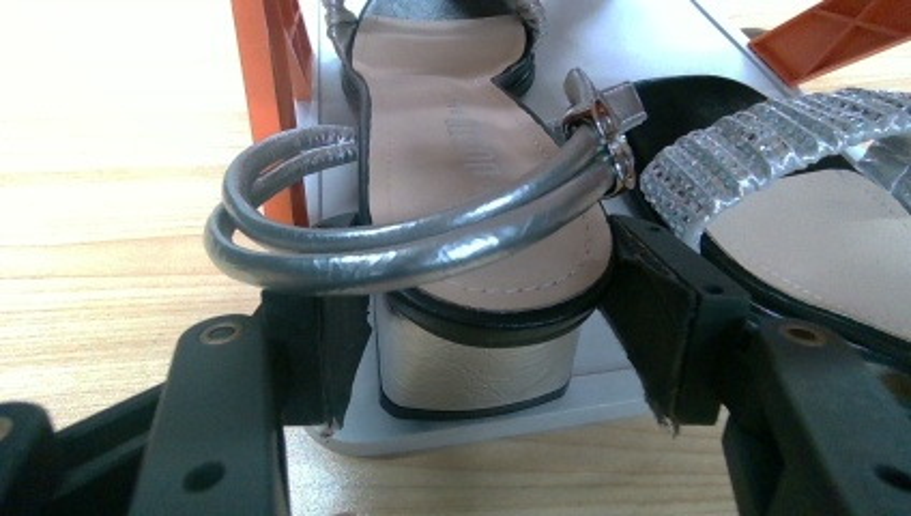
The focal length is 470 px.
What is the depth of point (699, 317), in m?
0.072
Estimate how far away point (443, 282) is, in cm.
7.9
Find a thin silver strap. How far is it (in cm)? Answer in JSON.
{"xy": [772, 138], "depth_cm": 13.2}
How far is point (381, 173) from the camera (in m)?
0.096
